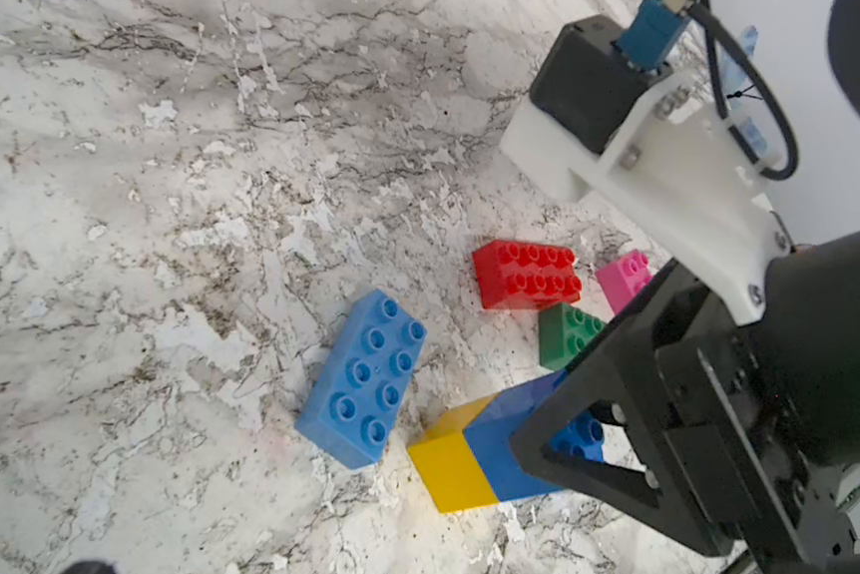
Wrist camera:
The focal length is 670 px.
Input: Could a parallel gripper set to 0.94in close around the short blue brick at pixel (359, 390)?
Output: no
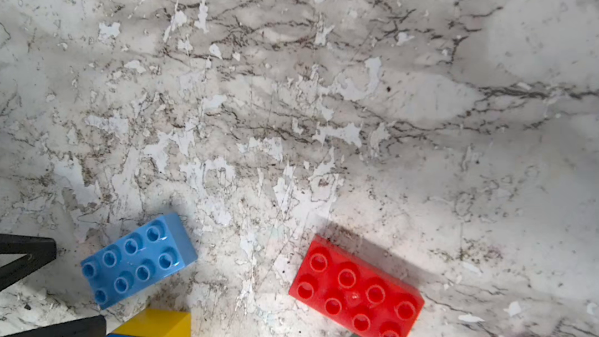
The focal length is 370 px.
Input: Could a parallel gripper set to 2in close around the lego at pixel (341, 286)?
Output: yes
